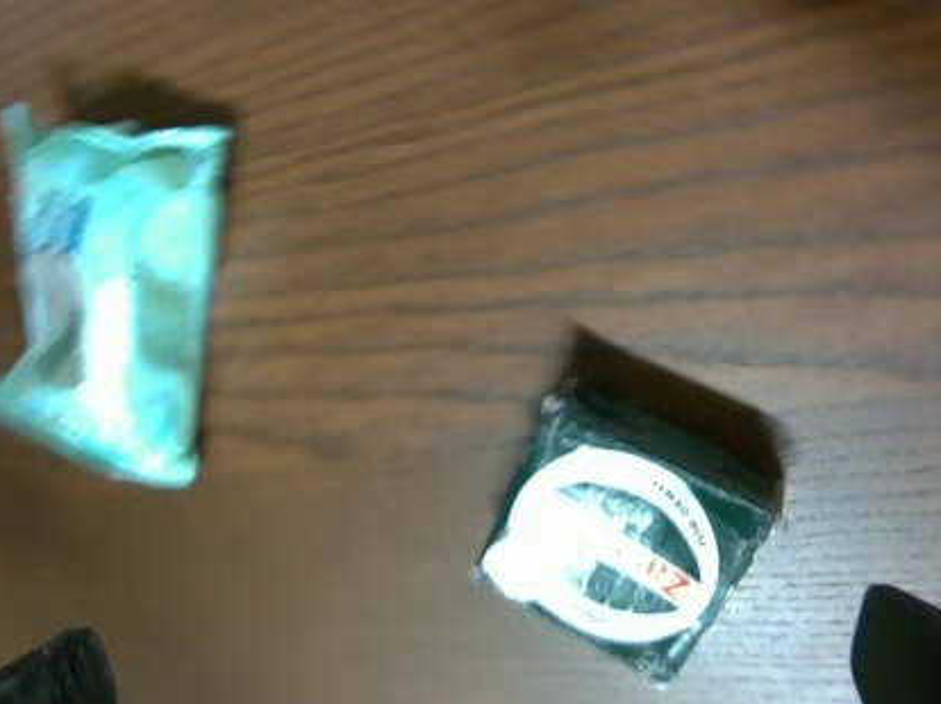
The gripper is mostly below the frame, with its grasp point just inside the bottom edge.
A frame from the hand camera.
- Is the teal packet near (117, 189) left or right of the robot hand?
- left
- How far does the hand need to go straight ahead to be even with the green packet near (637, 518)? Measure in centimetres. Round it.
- roughly 9 centimetres
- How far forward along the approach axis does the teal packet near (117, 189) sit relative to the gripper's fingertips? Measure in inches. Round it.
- roughly 6 inches
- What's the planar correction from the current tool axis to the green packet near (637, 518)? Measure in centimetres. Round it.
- right: 4 centimetres, down: 3 centimetres
